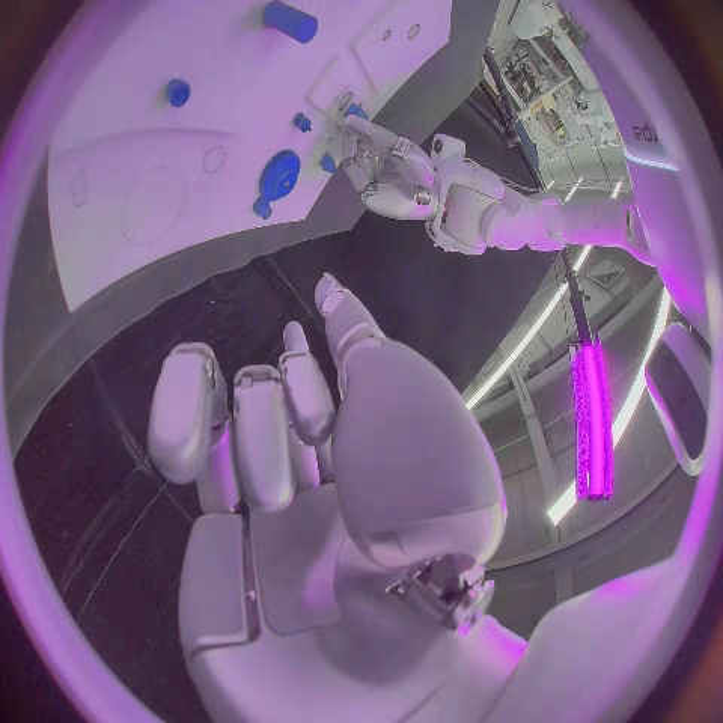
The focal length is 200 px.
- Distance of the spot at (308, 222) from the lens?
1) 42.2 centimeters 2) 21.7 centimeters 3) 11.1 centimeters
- 1)
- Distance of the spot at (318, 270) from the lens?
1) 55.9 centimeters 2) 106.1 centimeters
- 2)
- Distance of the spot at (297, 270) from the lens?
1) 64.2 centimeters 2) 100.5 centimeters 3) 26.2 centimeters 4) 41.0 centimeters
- 2)
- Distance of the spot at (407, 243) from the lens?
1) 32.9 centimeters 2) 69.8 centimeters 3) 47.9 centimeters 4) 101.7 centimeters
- 4)
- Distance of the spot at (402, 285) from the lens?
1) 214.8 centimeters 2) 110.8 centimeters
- 2)
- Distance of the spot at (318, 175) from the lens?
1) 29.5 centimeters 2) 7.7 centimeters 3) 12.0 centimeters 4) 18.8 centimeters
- 1)
